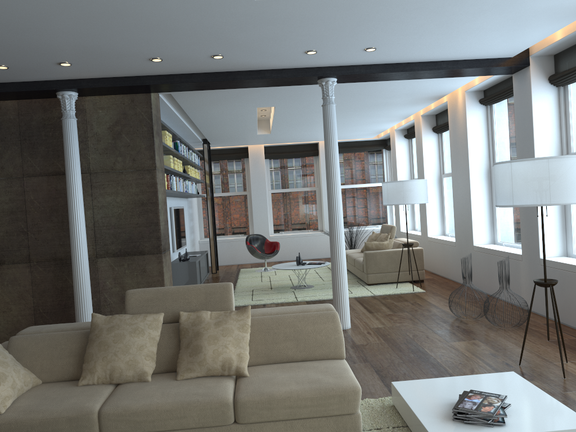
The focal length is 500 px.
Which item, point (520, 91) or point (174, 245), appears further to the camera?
point (174, 245)

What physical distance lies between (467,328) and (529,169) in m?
2.33

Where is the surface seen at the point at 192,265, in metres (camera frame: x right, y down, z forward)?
(-1.64, 0.85, 8.54)

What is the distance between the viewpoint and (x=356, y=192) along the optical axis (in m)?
13.2

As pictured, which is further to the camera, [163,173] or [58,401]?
[163,173]

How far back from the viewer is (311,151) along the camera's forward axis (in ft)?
42.8

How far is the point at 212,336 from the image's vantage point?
337cm

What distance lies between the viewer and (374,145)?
13.1 m

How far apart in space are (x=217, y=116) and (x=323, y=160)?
16.6ft

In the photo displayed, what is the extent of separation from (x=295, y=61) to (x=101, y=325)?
332cm

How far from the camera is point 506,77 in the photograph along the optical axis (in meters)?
6.74

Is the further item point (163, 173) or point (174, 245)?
point (174, 245)

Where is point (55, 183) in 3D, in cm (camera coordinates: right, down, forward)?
(-272, -38, 585)

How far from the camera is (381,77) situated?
19.1ft

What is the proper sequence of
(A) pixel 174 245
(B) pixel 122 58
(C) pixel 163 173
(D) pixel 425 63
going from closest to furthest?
(B) pixel 122 58 < (D) pixel 425 63 < (C) pixel 163 173 < (A) pixel 174 245

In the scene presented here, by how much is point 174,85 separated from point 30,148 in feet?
6.19

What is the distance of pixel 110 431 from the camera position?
9.56ft

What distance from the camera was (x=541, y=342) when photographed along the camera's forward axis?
15.8 feet

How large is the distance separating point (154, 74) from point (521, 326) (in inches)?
191

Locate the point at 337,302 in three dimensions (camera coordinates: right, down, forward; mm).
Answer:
(577, 1007, 5780)

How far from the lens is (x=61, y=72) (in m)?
5.15

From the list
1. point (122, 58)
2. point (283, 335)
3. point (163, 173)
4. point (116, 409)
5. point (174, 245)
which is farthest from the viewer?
point (174, 245)

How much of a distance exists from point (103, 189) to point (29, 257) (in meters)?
1.17
